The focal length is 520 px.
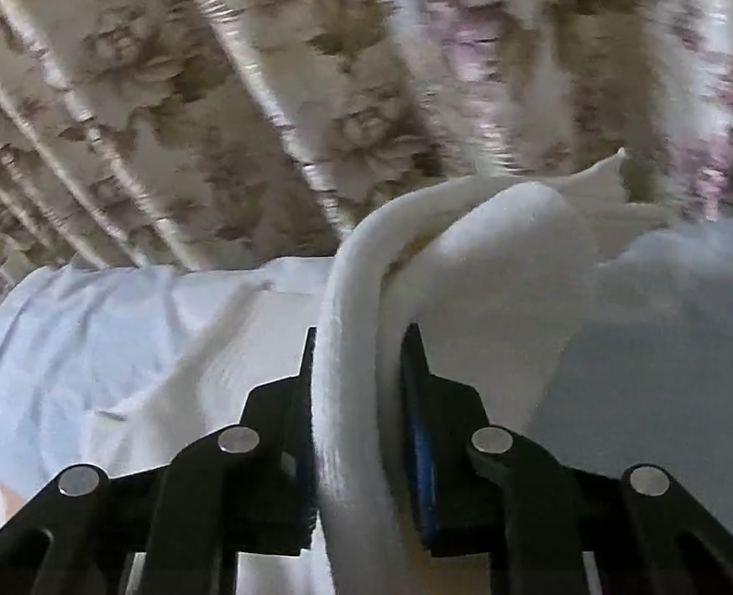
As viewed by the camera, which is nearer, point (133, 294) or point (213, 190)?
point (133, 294)

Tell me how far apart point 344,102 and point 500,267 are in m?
0.423

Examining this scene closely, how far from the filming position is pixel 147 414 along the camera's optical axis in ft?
1.034

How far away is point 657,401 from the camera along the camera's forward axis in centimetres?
21.8

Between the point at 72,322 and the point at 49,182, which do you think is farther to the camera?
the point at 49,182

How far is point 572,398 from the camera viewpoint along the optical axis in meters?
0.230

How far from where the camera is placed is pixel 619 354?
239mm

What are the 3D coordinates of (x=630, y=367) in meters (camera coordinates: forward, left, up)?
(0.233, -0.130, -0.039)

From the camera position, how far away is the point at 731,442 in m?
0.192

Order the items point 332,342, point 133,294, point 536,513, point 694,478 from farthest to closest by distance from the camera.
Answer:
1. point 133,294
2. point 694,478
3. point 332,342
4. point 536,513

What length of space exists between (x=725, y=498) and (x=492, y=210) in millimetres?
178

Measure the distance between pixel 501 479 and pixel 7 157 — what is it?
0.813m

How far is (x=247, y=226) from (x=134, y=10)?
320 mm

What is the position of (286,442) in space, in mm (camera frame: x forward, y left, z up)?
(88, 14, -26)

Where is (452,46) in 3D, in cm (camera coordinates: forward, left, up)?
(35.2, -6.6, 18.6)

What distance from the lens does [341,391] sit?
98 mm

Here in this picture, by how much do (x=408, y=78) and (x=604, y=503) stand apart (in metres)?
0.520

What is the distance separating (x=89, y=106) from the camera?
0.479 m

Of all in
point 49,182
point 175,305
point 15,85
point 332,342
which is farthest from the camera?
point 49,182

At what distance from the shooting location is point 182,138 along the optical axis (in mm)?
566

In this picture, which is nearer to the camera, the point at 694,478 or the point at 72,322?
the point at 694,478

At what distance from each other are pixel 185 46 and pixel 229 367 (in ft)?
1.312

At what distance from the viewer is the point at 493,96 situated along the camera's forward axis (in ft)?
1.216
